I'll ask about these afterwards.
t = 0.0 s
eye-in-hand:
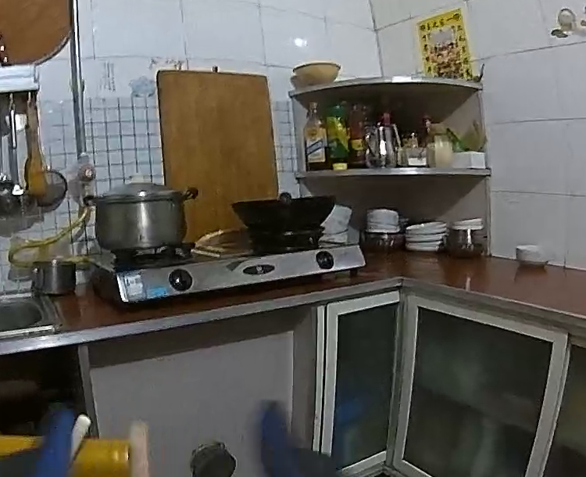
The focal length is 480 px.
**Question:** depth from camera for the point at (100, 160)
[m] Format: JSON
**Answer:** {"value_m": 1.44}

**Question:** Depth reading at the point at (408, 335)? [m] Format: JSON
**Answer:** {"value_m": 1.37}

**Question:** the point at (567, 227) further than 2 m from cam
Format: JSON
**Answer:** {"value": false}

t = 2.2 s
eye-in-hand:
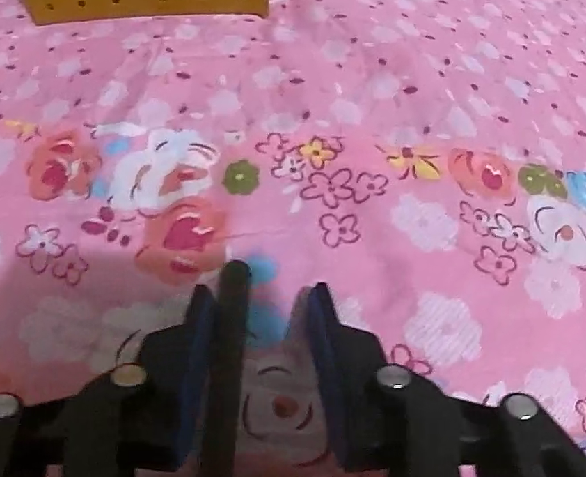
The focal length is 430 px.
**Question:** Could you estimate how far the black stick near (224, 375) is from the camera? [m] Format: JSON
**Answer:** {"value_m": 0.11}

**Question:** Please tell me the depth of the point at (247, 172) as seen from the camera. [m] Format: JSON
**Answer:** {"value_m": 0.16}

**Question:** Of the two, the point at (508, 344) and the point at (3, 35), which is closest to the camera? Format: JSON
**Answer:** {"value": "point at (508, 344)"}

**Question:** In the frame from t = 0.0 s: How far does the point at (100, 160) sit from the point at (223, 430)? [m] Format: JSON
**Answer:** {"value_m": 0.91}

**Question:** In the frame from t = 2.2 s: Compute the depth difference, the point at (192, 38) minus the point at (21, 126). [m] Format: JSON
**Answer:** {"value_m": 0.04}

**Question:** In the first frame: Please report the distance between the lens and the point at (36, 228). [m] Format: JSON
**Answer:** {"value_m": 1.31}

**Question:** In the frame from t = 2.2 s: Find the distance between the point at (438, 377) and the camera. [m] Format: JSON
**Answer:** {"value_m": 0.12}

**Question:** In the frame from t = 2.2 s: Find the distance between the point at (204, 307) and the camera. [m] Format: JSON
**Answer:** {"value_m": 0.11}

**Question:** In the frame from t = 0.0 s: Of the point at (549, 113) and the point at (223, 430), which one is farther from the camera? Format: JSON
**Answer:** {"value": "point at (549, 113)"}

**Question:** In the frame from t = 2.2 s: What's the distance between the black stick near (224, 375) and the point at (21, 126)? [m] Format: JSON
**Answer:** {"value_m": 0.14}

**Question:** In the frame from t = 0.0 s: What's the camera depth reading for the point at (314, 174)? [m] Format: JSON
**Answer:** {"value_m": 1.81}

